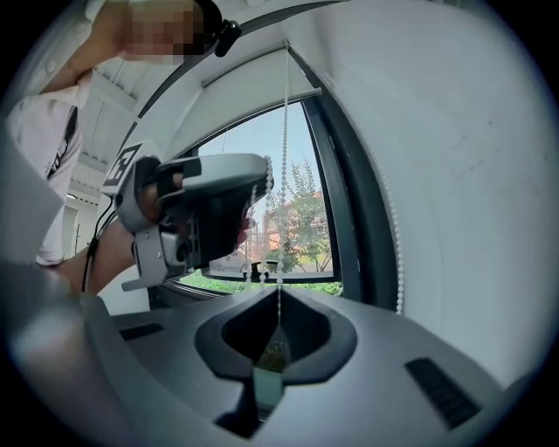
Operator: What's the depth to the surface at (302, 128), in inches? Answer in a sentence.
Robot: Looking through the camera, the surface at (302, 128) is about 18.7 in away.
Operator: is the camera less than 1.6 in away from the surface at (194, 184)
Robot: no
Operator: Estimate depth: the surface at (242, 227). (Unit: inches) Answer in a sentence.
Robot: The camera is separated from the surface at (242, 227) by 5.6 in.
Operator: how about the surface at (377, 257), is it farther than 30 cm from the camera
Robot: no
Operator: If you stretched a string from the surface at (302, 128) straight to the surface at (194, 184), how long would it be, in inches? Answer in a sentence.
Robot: Taking depth into account, the surface at (302, 128) and the surface at (194, 184) are 21.3 in apart.
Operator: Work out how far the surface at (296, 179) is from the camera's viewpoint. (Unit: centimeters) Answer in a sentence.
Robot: In this image, the depth of the surface at (296, 179) is roughly 47.7 cm.
